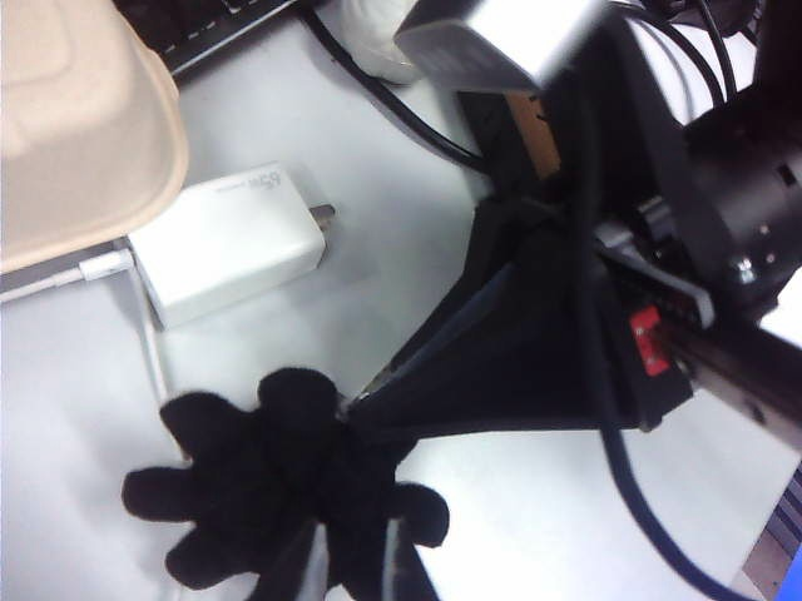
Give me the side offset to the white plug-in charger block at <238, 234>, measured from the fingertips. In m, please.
0.06 metres to the left

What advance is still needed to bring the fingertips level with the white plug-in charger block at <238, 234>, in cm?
approx. 14 centimetres

